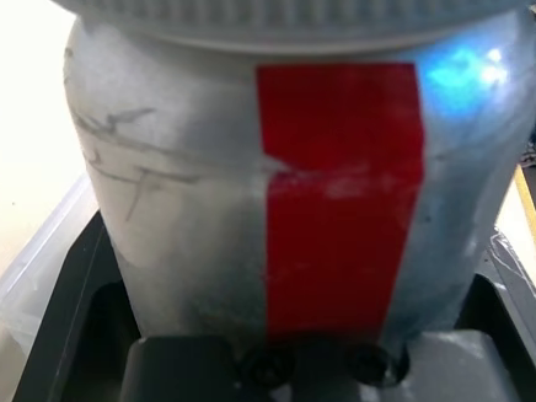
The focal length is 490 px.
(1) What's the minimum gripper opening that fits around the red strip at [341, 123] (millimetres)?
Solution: 16 millimetres
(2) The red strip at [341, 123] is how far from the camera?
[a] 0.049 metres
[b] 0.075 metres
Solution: [a] 0.049 metres
